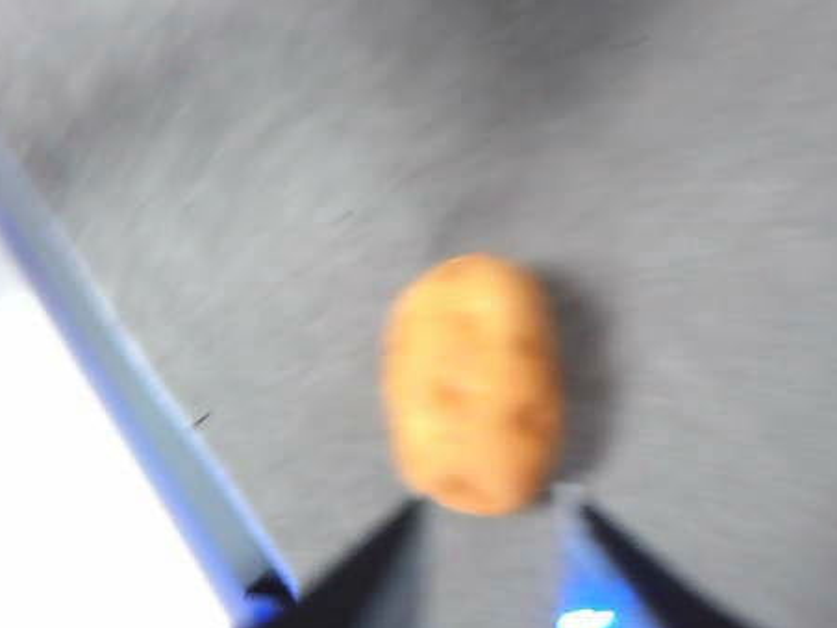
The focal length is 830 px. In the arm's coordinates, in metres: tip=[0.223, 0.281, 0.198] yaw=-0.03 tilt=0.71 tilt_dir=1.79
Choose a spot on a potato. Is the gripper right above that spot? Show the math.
Potato: at (473, 373)
Going straight down, the gripper lands at: (604, 575)
Offset right in the picture: about -0.038 m
Offset up in the picture: about 0.064 m
Picture right, in the arm's axes = (cos(yaw), sin(yaw)) = (cos(-0.03), sin(-0.03)) = (1.000, -0.030)
Picture up, in the arm's axes = (-sin(yaw), cos(yaw)) = (0.030, 1.000)
Move = offset right * picture right + offset up * picture up = -0.038 * (1.000, -0.030) + 0.064 * (0.030, 1.000) = (-0.036, 0.065) m
New position = tip + move = (0.223, 0.281) + (-0.036, 0.065) = (0.187, 0.346) m
Distance to move = sqrt((-0.036)^2 + 0.065^2) = 0.074 m
Lined up (within 0.02 m)? 0.074 >= 0.02, so no
